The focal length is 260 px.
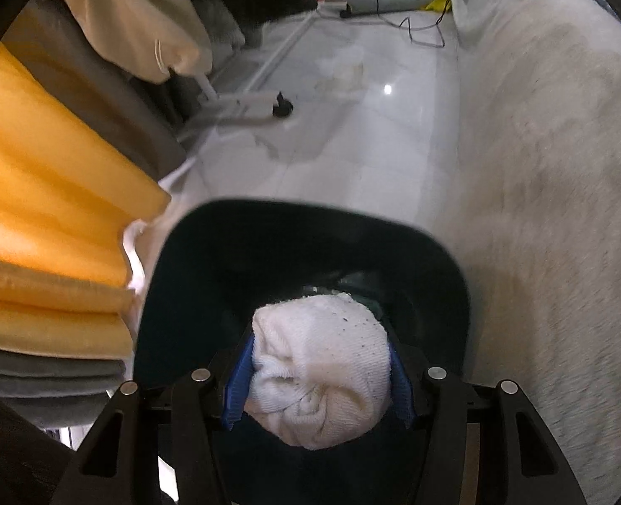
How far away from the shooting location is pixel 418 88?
1.679 feet

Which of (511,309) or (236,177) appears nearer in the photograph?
(511,309)

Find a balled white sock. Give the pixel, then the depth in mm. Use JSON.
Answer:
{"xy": [319, 364], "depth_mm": 86}

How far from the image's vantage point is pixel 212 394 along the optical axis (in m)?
0.07

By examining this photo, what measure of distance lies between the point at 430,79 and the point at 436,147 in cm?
25.4

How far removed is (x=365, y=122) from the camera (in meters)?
0.51

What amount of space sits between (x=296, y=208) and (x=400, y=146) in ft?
1.35

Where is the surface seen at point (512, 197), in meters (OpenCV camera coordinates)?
(0.121, -0.034, 0.117)

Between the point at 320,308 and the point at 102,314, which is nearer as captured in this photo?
the point at 320,308

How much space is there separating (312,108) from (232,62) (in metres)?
0.41

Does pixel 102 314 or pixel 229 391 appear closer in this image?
pixel 229 391

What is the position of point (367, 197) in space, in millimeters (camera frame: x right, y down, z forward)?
(103, -102, 457)

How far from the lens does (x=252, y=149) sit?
0.55m

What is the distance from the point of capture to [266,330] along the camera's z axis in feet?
0.33

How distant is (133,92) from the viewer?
1.106 feet

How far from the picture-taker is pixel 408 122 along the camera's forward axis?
0.49m

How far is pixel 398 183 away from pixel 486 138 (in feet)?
0.89

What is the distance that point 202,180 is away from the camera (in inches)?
21.73
